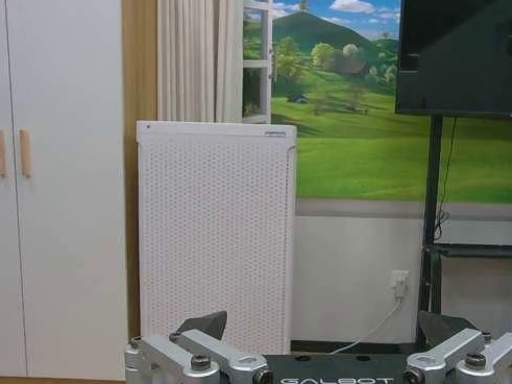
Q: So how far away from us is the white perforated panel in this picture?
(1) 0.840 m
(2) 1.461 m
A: 2
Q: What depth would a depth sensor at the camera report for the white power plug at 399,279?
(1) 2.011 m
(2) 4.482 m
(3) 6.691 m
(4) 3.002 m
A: 1
